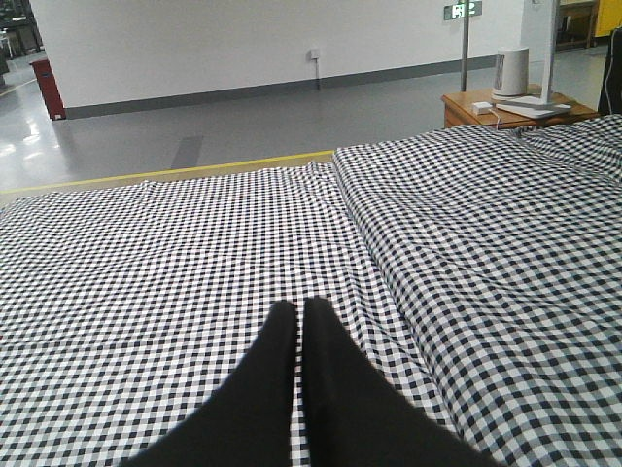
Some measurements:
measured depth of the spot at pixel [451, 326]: 670 mm
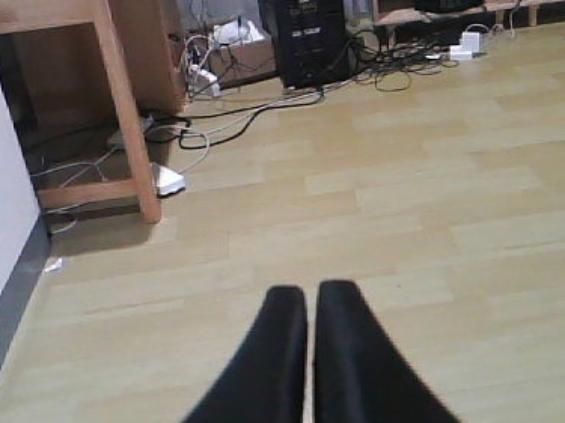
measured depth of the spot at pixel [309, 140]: 2383 mm
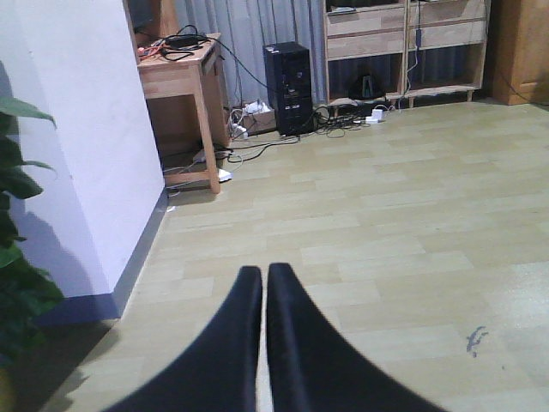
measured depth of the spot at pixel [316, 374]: 77 mm
